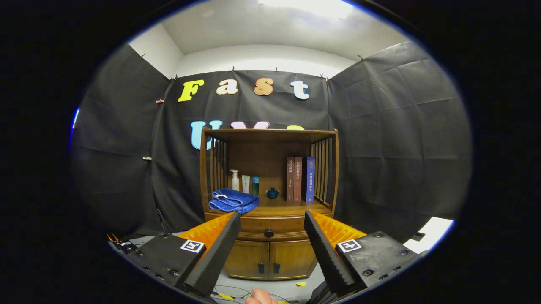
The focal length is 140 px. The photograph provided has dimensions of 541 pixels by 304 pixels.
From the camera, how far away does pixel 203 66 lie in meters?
1.199

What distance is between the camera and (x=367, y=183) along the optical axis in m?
0.838

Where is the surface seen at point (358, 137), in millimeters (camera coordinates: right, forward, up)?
(681, 966, 192)

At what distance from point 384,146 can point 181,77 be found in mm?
2222

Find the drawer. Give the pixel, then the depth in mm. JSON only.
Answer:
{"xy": [270, 230], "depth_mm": 484}

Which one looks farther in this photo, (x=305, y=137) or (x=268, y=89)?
(x=268, y=89)

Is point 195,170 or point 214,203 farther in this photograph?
point 195,170

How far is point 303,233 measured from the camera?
19.88 inches

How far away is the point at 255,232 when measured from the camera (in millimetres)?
501

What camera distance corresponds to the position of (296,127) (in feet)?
4.088

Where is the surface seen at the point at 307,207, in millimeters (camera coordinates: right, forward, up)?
(155, 594, -269)

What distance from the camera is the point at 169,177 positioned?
1101 millimetres

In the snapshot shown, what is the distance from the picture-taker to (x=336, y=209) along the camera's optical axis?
112.7cm

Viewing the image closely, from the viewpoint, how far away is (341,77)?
3.600 feet

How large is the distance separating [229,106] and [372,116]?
125.1cm

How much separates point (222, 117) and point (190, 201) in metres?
1.003

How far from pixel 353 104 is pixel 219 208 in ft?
4.330

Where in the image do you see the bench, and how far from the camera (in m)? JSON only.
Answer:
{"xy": [291, 207], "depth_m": 0.607}

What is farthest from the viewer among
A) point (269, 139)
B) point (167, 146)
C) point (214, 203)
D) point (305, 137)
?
point (167, 146)
